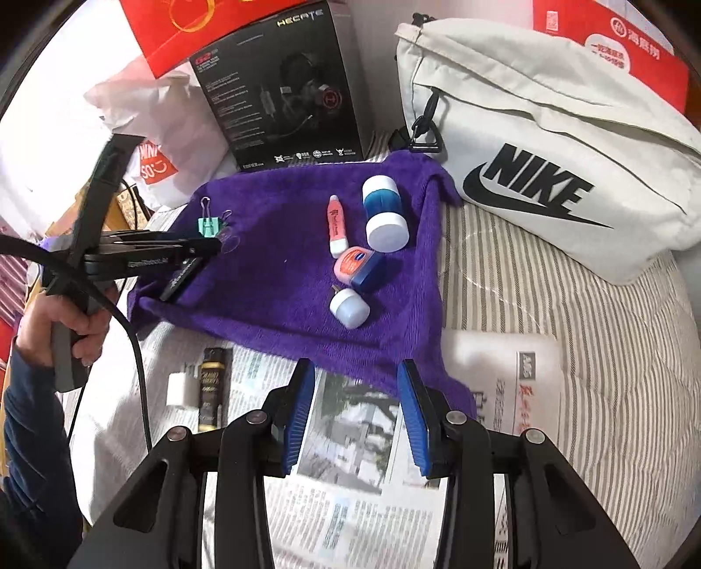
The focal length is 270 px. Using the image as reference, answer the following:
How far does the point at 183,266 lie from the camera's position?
274mm

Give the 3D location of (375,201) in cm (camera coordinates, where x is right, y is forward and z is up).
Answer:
(1.7, 22.9, 8.6)

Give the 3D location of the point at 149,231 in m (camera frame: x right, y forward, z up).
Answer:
(-0.222, 0.221, 0.071)

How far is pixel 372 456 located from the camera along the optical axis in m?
0.157

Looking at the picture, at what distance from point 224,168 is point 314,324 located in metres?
0.346

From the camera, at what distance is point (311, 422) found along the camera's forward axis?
177 mm

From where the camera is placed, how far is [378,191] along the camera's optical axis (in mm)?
234

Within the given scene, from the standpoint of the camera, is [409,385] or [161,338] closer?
[409,385]

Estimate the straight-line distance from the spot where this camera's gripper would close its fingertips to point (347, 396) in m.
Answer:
0.063

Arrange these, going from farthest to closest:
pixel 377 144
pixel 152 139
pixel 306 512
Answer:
1. pixel 377 144
2. pixel 152 139
3. pixel 306 512

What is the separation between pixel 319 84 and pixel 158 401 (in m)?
0.397

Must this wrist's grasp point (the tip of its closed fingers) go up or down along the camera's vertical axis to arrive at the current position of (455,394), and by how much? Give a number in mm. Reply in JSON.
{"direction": "down", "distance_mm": 20}

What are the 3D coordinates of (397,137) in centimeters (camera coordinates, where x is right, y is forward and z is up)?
(5.9, 33.0, 22.8)

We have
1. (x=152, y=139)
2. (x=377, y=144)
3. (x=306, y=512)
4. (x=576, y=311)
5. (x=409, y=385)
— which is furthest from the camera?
(x=377, y=144)

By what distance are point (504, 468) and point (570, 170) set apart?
0.678 ft

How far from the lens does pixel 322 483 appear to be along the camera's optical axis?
15.1cm

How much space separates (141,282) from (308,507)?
302 mm

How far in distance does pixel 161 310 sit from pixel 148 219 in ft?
2.160

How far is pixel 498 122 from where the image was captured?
163mm

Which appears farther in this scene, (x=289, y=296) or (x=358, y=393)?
(x=289, y=296)

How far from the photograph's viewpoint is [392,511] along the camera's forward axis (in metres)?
0.133

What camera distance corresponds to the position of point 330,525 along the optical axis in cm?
13.1

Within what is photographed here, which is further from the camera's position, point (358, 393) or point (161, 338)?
point (161, 338)

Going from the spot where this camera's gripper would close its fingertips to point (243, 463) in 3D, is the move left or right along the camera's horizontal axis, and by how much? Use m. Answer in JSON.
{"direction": "left", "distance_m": 0.030}

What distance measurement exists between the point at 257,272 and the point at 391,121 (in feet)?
1.037

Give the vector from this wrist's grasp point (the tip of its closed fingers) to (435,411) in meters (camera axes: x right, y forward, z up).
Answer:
(0.026, -0.046, -0.002)

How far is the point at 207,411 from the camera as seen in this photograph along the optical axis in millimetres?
183
